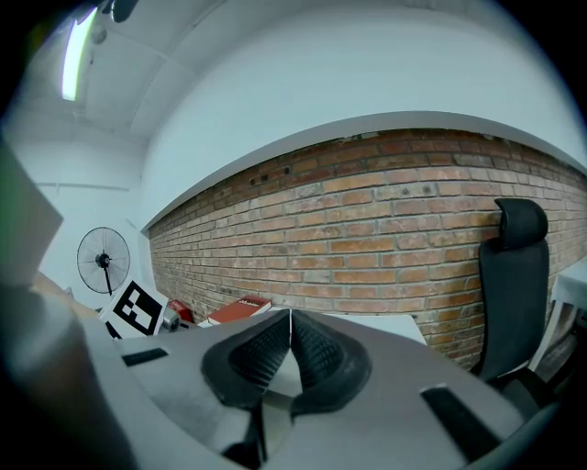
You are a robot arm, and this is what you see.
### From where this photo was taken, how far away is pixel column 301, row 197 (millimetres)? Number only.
542

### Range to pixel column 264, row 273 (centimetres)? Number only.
62.5

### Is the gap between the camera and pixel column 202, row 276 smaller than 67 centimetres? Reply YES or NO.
NO

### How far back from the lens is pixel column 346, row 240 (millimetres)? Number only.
477

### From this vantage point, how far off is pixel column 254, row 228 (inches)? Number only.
25.2

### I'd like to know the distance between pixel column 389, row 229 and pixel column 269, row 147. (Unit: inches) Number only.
20.3

